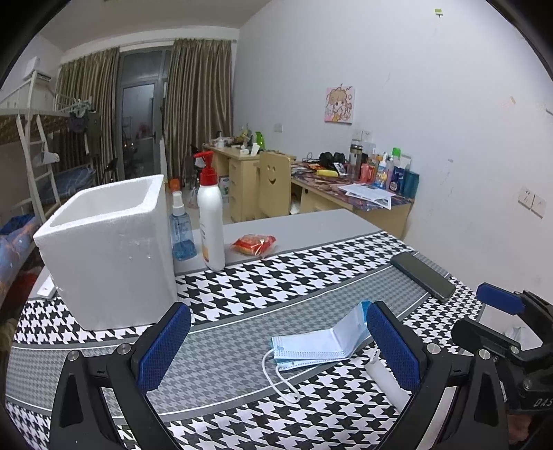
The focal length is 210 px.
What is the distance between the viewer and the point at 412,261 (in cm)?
40.9

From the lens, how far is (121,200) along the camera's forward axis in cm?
28.1

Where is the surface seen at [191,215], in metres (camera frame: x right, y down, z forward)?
(-1.017, -0.305, 2.371)

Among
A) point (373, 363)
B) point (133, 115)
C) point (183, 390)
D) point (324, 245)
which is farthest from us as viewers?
point (133, 115)

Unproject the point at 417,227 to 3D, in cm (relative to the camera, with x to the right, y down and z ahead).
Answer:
(80.9, -8.1, 103.8)

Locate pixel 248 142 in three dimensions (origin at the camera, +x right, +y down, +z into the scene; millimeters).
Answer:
(-397, -1351, 2668)

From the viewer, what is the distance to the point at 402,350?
0.217ft

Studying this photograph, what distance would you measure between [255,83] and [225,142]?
943 millimetres

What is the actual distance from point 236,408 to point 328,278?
0.262m

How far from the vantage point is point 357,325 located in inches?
7.81

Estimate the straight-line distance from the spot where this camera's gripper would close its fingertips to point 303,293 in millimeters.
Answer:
208

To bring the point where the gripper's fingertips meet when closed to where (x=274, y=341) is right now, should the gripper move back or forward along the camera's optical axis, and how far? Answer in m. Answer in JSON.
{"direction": "forward", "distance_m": 0.091}

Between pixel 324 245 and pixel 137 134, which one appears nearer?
pixel 324 245

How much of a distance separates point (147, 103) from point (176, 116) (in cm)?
65.3

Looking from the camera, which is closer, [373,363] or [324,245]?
[373,363]

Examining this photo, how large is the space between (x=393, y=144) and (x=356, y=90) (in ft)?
1.649

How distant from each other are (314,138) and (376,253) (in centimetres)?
150.9

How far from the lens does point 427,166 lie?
0.901 metres

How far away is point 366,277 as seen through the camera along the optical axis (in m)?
0.375

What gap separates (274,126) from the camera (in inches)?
84.72

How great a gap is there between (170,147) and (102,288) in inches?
140.34

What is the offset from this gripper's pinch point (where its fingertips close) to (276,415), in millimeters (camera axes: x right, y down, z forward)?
(-1, 140, 30)

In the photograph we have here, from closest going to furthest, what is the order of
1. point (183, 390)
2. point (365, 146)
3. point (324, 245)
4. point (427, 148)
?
point (183, 390) → point (324, 245) → point (427, 148) → point (365, 146)

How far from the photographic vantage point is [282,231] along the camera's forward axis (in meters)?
0.510

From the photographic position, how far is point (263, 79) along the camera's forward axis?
213.4 centimetres

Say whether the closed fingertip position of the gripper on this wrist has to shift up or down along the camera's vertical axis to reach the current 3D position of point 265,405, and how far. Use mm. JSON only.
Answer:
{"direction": "down", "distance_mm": 133}

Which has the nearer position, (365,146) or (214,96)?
(365,146)
